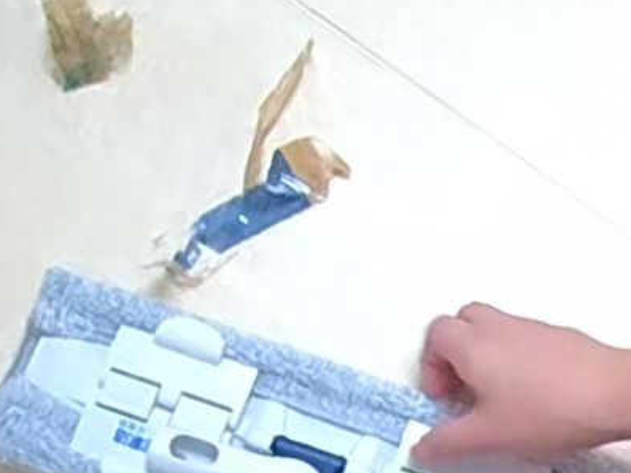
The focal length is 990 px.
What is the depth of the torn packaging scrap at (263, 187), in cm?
60.4
